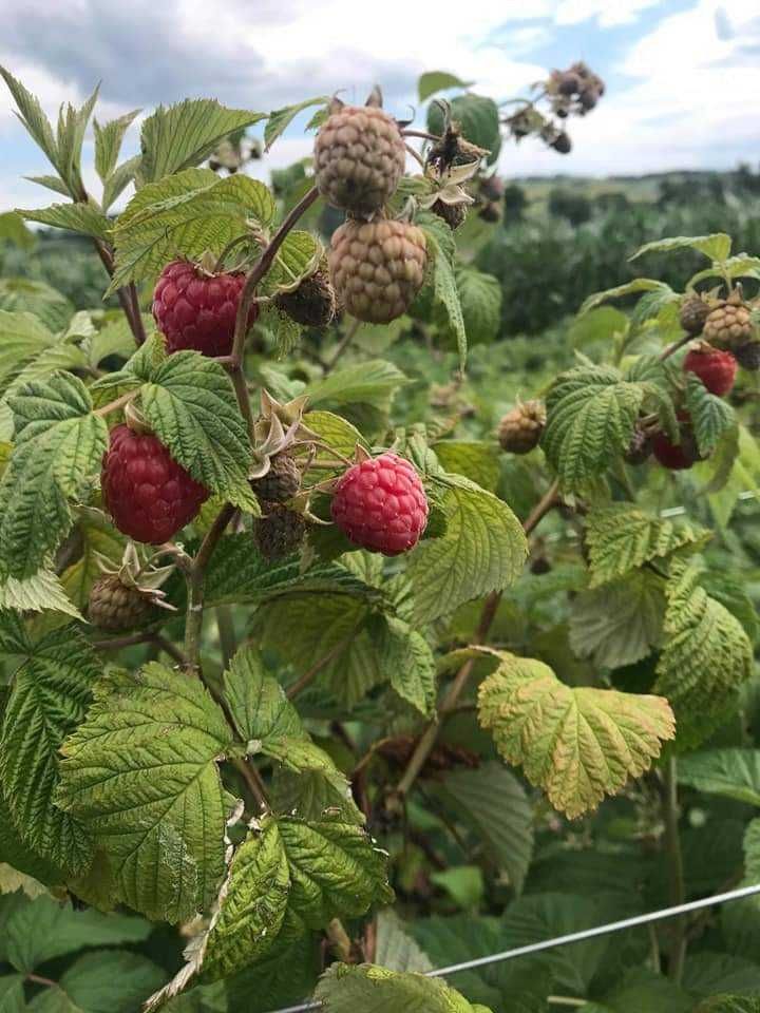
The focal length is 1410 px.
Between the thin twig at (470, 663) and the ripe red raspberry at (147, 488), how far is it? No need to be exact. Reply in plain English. Straight-line distance, the ripe red raspberry at (147, 488) to the thin twig at (470, 663): 15 cm.
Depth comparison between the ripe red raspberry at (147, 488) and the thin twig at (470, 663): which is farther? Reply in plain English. Of the two, the ripe red raspberry at (147, 488) and the thin twig at (470, 663), the farther is the thin twig.
